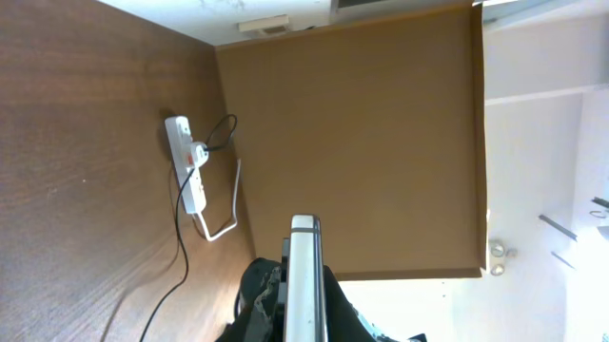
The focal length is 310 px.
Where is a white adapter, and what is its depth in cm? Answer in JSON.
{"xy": [191, 156], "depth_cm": 60.9}
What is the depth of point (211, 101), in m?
0.881
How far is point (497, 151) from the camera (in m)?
2.609
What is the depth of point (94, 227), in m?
0.407
